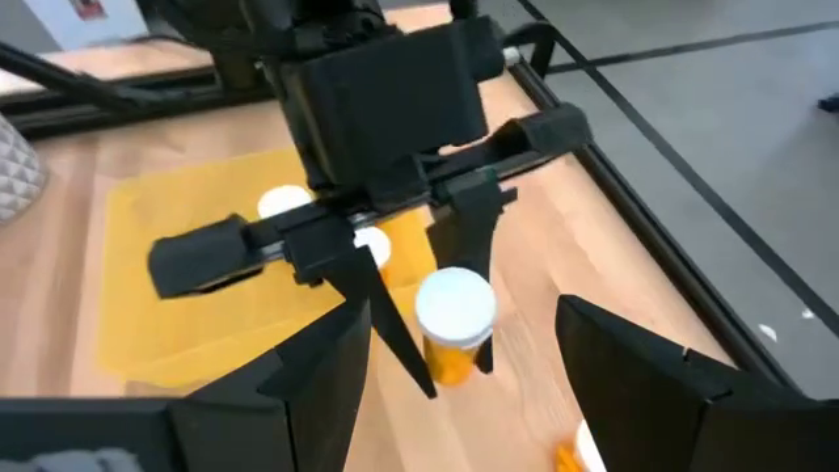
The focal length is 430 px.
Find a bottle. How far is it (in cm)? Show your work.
Pixel: (455, 306)
Endpoints: (420, 326), (492, 326)
Span in the image = 492 - 420 = 72 px
Physical span ≈ 2.2 cm
Distance from the camera = focal length × physical span / span in the image = 430 × 2.2 / 72 = 13.1 cm
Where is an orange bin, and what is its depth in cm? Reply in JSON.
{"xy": [173, 341], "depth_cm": 35.7}
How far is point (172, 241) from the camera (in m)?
0.143
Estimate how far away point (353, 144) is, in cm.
13.4
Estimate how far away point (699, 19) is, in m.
2.472
